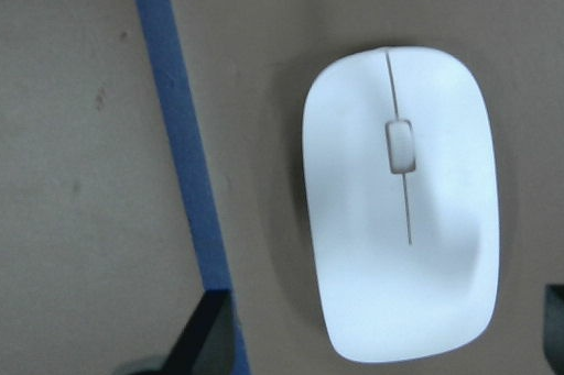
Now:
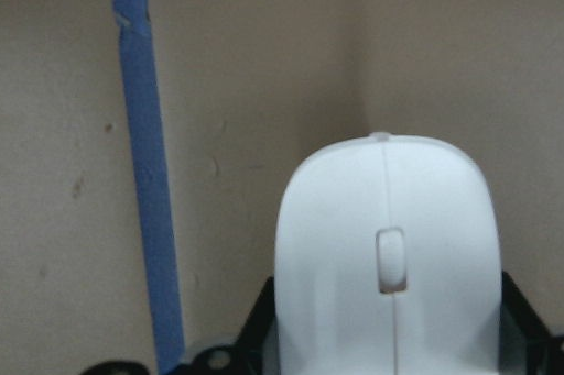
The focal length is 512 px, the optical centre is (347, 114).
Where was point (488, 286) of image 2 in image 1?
moved
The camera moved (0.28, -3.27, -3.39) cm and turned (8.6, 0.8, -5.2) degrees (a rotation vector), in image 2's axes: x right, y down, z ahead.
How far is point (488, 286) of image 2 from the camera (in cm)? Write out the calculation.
Same point in image 1: it moved, so can't triangulate
Depth ~ 14.1 cm
